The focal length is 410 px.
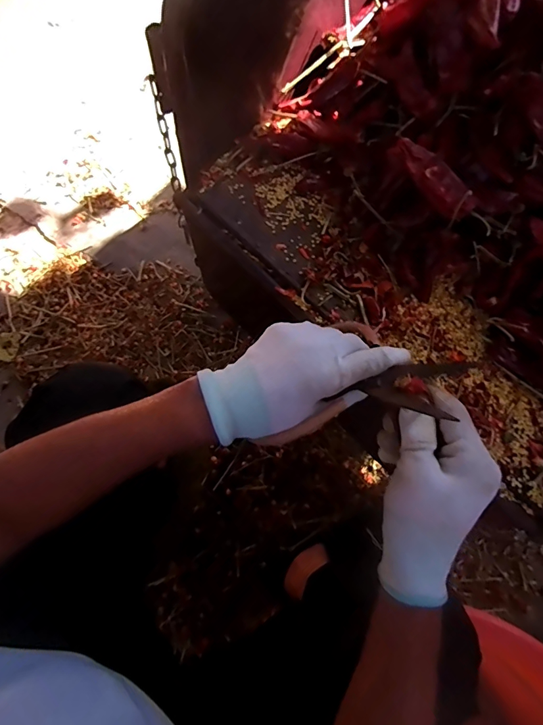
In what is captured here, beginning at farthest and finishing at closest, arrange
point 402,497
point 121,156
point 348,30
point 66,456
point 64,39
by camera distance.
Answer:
point 64,39 > point 121,156 > point 348,30 > point 66,456 > point 402,497

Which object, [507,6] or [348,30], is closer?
[507,6]

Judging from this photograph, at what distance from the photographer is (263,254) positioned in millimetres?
467

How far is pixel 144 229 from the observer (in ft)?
3.164

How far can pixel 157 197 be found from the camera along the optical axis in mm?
984

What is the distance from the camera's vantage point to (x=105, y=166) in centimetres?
100.5

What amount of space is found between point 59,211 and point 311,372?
3.088ft

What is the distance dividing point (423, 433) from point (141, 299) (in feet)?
2.593

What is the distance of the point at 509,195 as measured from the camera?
1.330ft

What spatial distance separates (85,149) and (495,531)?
128.5cm

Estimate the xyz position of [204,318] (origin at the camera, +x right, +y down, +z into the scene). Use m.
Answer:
(-0.148, -0.097, 0.894)

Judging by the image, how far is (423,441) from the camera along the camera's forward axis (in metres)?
0.279

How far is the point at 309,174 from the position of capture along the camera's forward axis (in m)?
0.498

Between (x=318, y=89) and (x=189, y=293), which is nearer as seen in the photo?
(x=318, y=89)

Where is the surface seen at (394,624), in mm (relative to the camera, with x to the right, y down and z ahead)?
(87, 186, 289)

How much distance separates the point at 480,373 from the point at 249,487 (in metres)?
0.478

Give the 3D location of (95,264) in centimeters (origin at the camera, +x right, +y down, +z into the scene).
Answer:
(-40.7, -22.6, 94.2)

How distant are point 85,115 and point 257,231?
2.963 feet

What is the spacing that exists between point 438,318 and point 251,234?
22.7cm

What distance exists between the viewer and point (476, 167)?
421 mm

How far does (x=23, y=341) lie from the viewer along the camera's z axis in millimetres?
884

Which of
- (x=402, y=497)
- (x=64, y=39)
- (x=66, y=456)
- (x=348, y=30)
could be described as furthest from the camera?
(x=64, y=39)

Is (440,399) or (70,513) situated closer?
(440,399)
